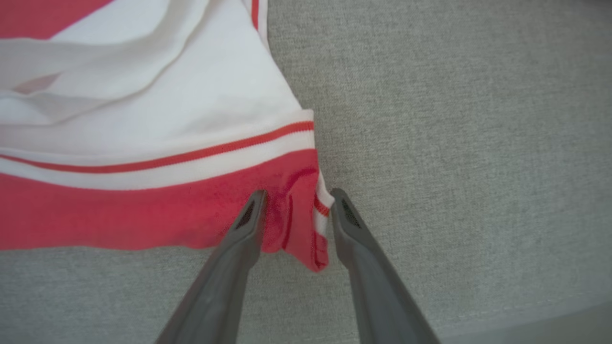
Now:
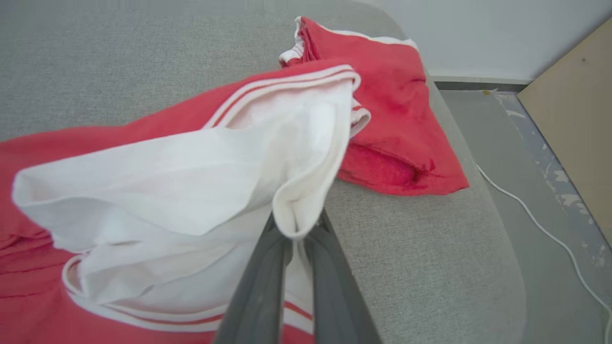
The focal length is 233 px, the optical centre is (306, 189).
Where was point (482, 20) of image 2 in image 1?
out of view
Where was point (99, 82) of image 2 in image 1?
out of view
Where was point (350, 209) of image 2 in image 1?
[529, 11]
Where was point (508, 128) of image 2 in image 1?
out of view
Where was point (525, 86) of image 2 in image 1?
out of view
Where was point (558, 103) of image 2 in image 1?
out of view
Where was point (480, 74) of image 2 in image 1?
out of view
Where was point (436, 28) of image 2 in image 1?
out of view
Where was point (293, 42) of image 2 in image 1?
out of view
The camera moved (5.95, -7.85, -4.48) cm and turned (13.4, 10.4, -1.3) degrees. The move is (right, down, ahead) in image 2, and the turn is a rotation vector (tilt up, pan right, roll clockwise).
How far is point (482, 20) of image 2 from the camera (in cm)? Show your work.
Same point in image 1: out of view, so can't triangulate
Depth by eye ≈ 60.5 cm
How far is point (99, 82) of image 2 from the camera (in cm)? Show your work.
Same point in image 1: out of view, so can't triangulate
Depth by eye ≈ 20.4 cm
